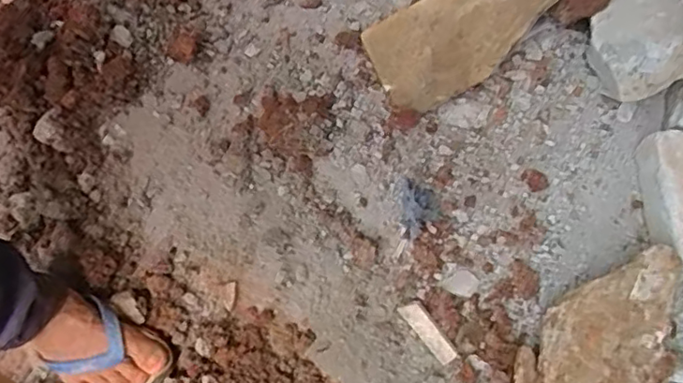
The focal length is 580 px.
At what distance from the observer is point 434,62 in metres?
0.851

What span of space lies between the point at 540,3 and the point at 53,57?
709 millimetres

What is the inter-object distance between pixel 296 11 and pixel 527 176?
453mm

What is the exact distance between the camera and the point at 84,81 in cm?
88.6

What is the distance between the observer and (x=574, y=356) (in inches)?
26.98

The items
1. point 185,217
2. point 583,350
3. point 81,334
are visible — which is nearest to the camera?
point 583,350

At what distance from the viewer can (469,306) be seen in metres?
0.780

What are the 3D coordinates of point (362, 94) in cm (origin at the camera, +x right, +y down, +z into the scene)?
(3.3, -14.9, 88.1)

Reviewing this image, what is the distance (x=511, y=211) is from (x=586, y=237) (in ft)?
0.352

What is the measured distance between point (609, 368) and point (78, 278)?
2.229 feet

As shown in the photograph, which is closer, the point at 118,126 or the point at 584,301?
the point at 584,301

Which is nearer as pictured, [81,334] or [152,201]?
[81,334]

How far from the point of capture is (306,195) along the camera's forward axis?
85.2 cm

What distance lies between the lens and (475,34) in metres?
0.831

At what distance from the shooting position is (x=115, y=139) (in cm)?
89.8

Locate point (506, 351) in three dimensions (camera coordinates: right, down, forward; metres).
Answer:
(0.212, 0.203, 0.750)

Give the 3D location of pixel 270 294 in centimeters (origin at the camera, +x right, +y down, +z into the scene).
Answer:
(-9.4, 13.8, 81.4)

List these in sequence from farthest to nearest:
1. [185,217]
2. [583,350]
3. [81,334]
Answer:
[185,217], [81,334], [583,350]

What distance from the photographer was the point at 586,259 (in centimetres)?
78.6

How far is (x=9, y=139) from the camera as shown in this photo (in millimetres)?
880

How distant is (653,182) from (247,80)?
1.993 feet

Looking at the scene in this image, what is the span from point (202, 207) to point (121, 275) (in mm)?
139
